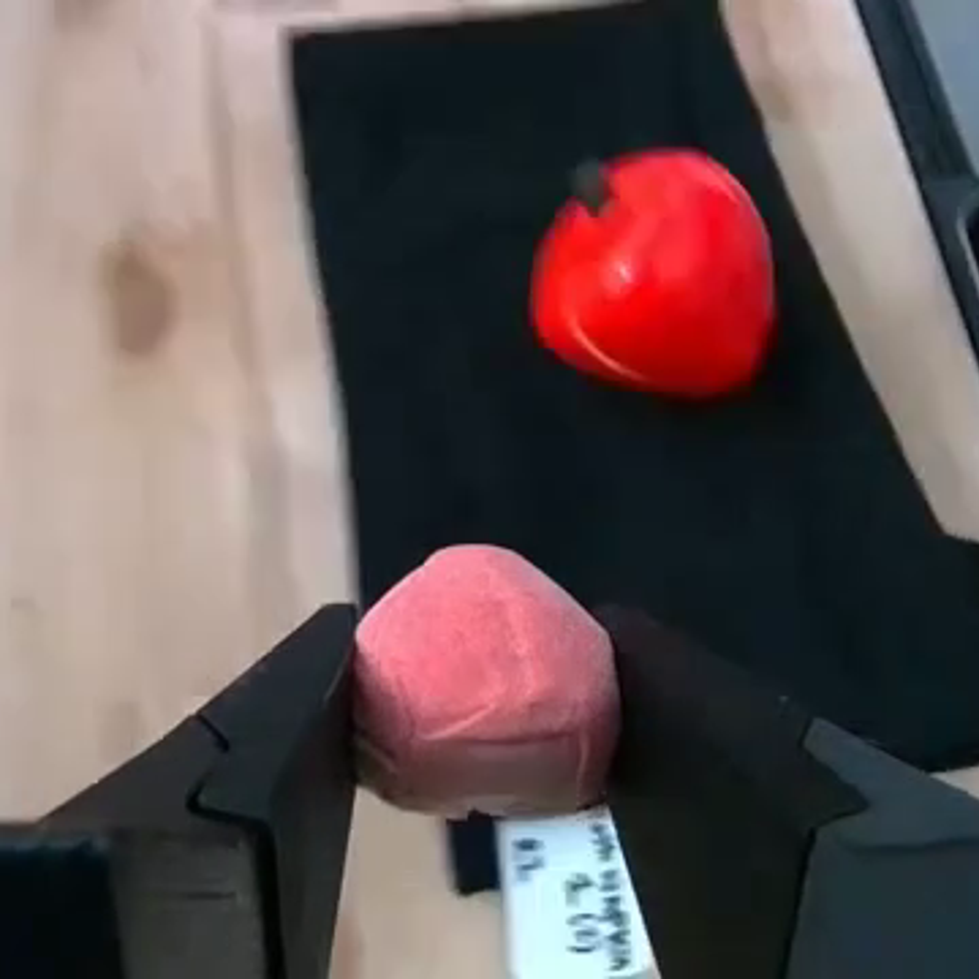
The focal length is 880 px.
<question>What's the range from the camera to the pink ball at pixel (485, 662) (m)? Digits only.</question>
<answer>0.086</answer>
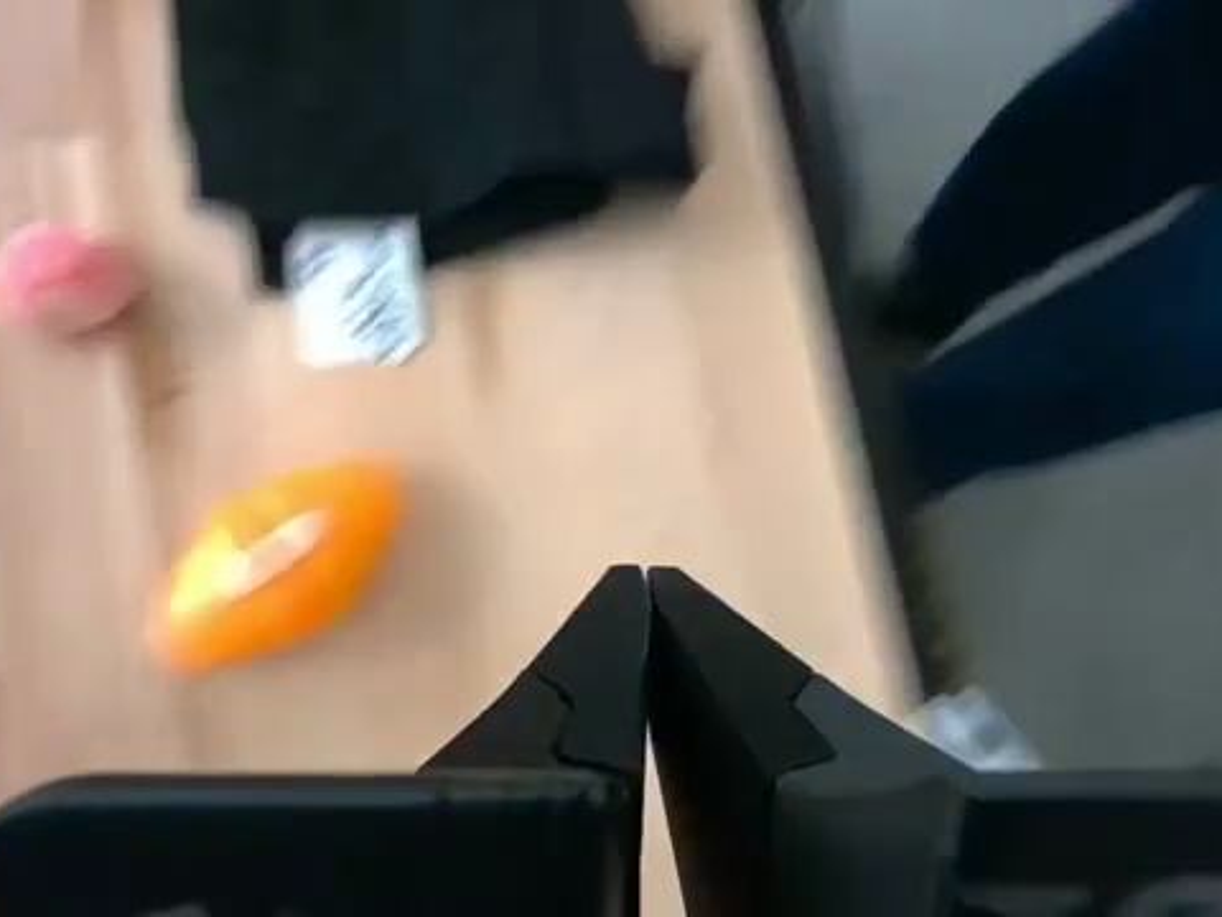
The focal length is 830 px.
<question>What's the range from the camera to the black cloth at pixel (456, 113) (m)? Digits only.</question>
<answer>0.268</answer>
